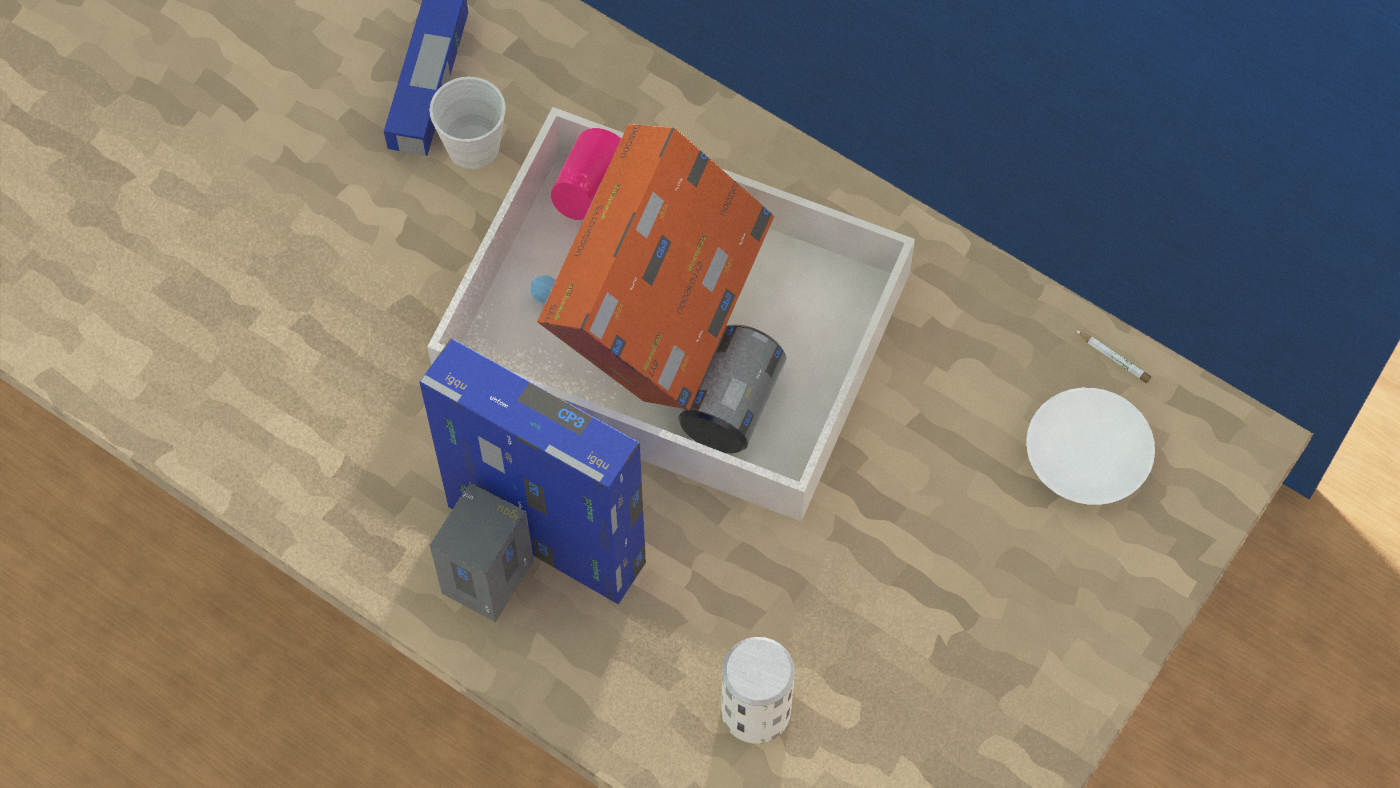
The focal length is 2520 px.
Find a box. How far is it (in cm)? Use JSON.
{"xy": [657, 266], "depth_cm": 241.1}
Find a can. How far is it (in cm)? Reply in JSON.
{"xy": [757, 689], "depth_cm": 228.7}
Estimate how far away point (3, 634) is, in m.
3.31
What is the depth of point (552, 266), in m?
2.61
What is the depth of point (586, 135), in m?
2.59
